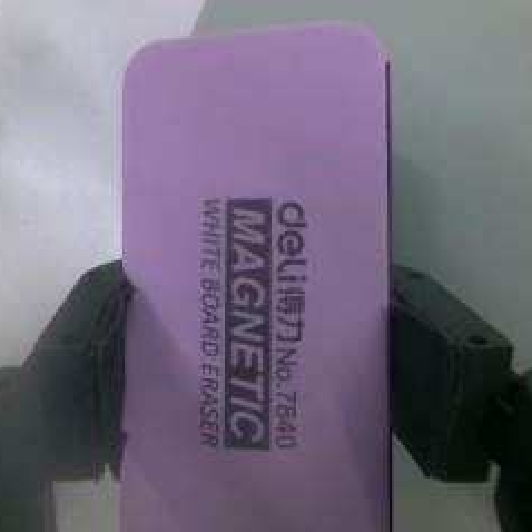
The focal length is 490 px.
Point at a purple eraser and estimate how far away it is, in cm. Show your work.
Location: (257, 457)
Edges: (130, 278), (388, 278)
Size in pixels = 388 - 130 = 258 px
Real size ≈ 4.5 cm
Depth = focal length * real size / size in pixels = 490 * 4.5 / 258 = 8.5 cm
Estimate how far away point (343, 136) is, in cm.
8.1
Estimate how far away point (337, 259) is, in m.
0.080
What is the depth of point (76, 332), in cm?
7.2
